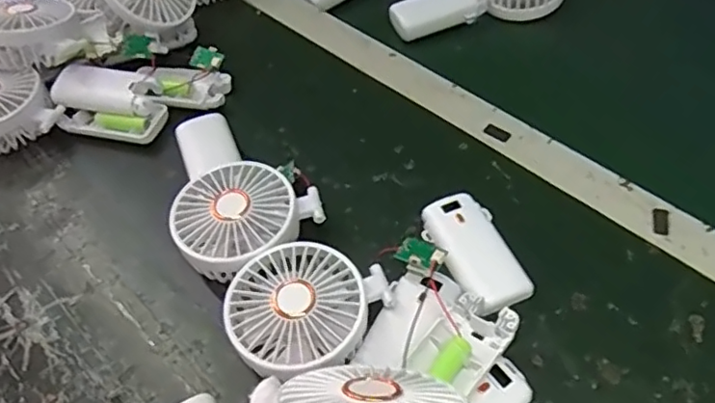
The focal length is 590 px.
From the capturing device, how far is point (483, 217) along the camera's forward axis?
1.439 feet

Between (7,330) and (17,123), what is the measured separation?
192 mm

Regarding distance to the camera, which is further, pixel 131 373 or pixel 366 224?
pixel 366 224

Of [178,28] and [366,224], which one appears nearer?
[366,224]

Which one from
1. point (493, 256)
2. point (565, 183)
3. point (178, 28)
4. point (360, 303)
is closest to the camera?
point (360, 303)

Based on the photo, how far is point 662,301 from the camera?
39.7 cm

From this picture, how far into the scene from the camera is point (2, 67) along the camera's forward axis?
0.53 m

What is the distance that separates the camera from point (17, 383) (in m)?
0.39

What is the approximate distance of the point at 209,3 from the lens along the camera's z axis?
656 millimetres

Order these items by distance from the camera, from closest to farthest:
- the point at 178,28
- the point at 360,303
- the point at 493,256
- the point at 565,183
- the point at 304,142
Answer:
1. the point at 360,303
2. the point at 493,256
3. the point at 565,183
4. the point at 304,142
5. the point at 178,28

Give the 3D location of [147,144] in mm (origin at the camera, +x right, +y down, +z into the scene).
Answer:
(-183, -50, 517)

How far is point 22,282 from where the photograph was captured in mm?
446

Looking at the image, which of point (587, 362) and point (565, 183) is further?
point (565, 183)

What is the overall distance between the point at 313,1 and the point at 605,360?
1.561 ft

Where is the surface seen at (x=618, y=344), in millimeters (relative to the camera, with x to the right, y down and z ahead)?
(168, 92, 382)

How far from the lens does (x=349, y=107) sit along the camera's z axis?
536 mm

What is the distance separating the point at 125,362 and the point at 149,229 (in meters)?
0.11

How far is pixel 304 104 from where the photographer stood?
0.54 metres

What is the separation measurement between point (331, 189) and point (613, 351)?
0.23 meters

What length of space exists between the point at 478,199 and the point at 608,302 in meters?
0.12

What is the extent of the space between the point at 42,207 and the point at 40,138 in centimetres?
7.6

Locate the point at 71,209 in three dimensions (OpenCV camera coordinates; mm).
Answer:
(-234, 7, 485)

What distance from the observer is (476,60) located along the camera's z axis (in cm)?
68.8
